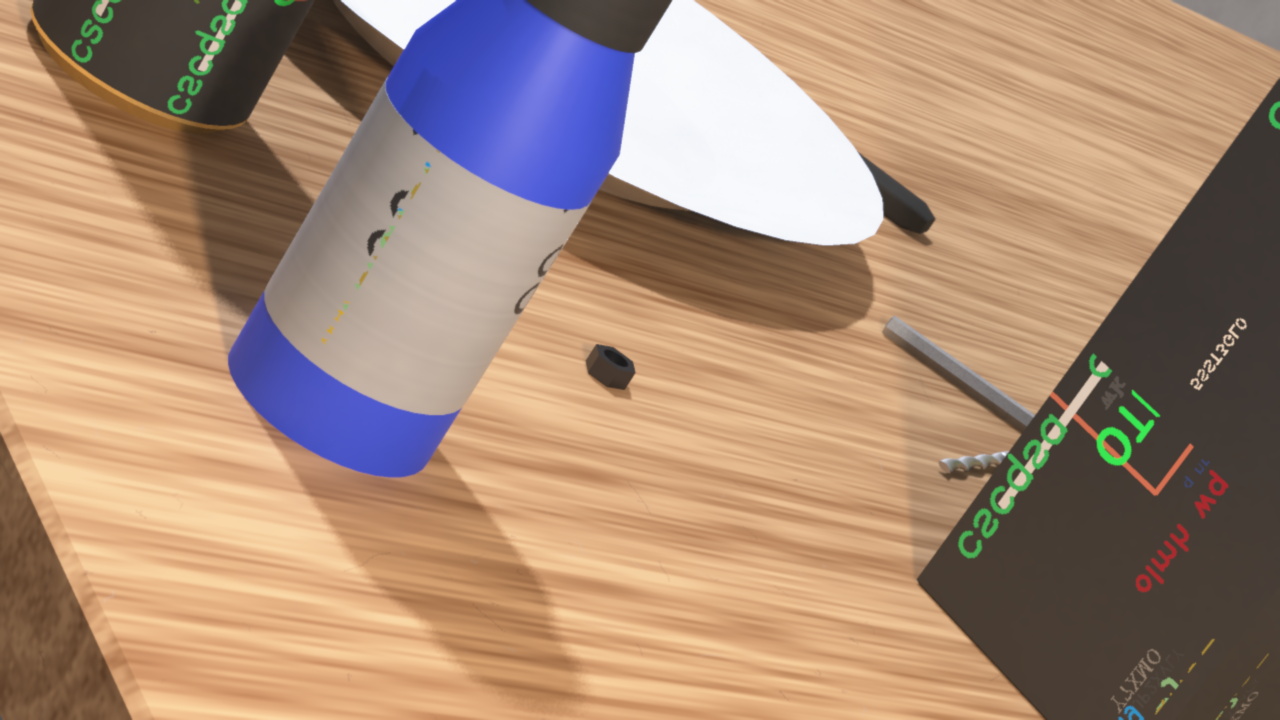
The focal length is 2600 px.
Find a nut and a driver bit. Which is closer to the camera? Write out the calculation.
Nut: at (610, 367), depth ≈ 57.4 cm
Driver bit: at (958, 373), depth ≈ 71.0 cm
Comparison: 57.4 < 71.0
Closer: nut
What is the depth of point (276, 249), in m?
0.542
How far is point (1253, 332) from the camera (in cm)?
53.0
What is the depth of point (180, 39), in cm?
54.8
